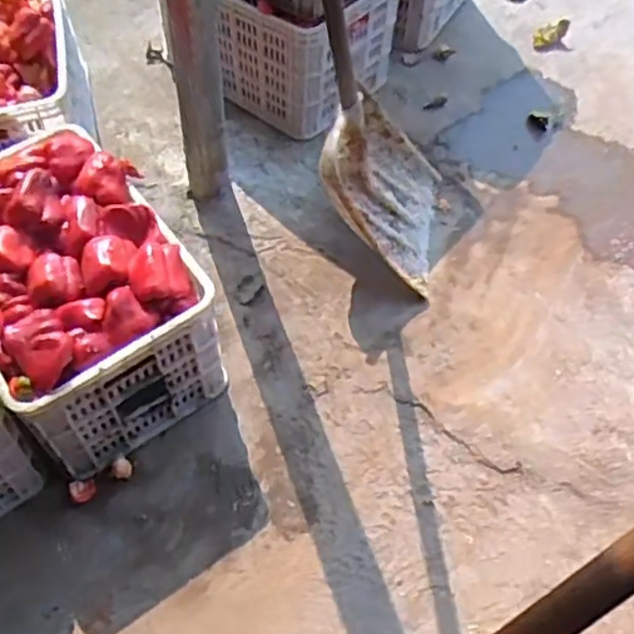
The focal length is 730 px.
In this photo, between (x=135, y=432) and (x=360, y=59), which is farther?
(x=360, y=59)

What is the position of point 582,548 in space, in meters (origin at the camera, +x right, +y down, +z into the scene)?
(0.423, 0.370, 1.181)

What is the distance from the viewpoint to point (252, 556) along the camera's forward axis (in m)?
1.169

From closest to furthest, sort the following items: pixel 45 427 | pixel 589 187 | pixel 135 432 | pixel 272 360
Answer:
pixel 45 427 < pixel 135 432 < pixel 272 360 < pixel 589 187

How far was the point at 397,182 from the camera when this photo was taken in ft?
4.957

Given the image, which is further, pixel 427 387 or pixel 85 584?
pixel 427 387

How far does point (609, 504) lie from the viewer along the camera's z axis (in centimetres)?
121.8

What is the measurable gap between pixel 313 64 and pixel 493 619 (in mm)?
1059

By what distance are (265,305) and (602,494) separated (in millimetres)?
682

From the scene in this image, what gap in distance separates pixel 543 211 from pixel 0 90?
3.561ft

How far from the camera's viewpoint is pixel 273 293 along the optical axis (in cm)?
143.0

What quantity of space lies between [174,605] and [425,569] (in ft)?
1.314

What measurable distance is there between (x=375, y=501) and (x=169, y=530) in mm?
346

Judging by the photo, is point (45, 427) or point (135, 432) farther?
point (135, 432)

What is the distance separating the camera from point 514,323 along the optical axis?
4.602 feet

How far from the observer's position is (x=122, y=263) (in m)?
1.089

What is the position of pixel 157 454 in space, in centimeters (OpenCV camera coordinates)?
(-27.8, 23.9, 125.4)

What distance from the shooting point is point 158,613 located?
1110 mm

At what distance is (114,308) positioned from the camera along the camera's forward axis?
1.073 m

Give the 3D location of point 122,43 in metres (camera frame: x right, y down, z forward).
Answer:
(-0.466, -0.653, 1.733)

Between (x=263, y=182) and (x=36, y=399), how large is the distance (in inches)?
28.64

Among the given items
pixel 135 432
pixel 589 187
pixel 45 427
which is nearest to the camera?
pixel 45 427

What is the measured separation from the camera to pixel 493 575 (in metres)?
1.166
